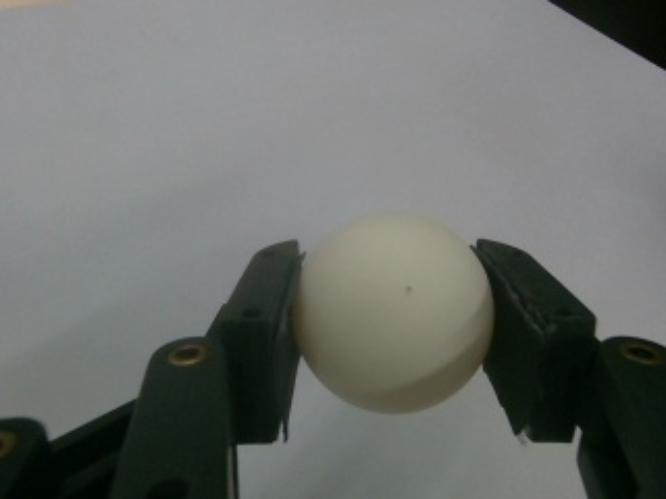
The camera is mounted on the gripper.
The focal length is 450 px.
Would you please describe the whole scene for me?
A dark gripper with brass-coloured rings at its joints is holding a pale object between its jaws. Behind it is a plain, light greyish surface, with a dark area in the top right corner and a small tan patch in the top left.
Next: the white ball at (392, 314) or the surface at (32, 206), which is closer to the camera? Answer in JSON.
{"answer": "white ball at (392, 314)"}
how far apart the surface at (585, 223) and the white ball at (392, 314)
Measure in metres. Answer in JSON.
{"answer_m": 0.242}
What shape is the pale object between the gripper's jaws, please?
It is round, like a sphere.
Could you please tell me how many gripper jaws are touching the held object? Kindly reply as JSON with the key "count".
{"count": 2}
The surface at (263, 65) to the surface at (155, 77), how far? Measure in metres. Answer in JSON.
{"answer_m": 0.068}
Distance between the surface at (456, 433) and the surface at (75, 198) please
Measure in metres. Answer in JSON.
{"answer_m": 0.191}
